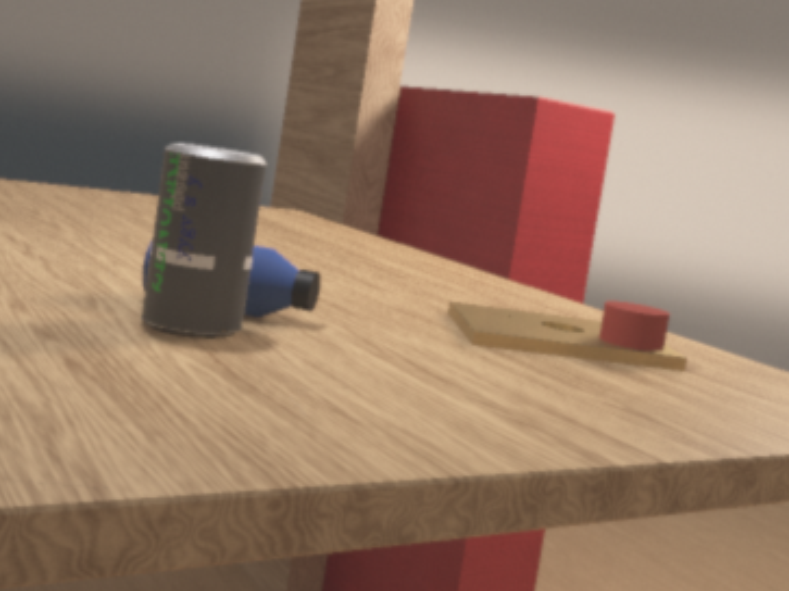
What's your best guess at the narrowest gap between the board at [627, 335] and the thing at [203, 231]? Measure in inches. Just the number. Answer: 7.2
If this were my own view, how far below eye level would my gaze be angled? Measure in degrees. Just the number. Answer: 9
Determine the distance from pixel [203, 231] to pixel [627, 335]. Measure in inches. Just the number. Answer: 13.8
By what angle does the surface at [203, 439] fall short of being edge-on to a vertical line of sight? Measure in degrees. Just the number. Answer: 90
